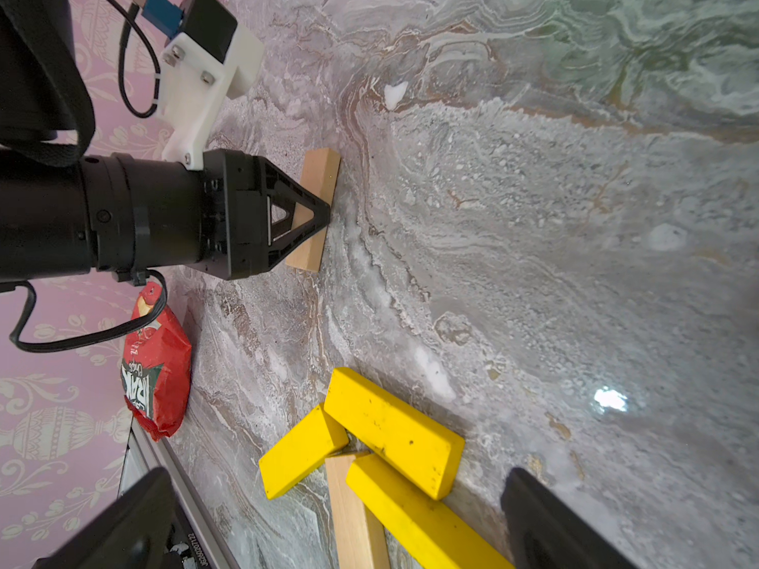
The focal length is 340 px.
Operator: What is the lateral distance, with direction, from the gripper tips to the yellow block located at (415, 444), in inches? Answer in a sentence.
Robot: Measured sideways from the fingers, the position of the yellow block located at (415, 444) is 1.7 inches to the right.
Operator: Should the jaws be shifted right to match up with the wood block located at (318, 436)?
Robot: no
Operator: In 3D, how far are the fingertips from the wooden block located at (358, 531), in inches? Answer in a sentence.
Robot: The wooden block located at (358, 531) is located 5.4 inches from the end effector's fingertips.
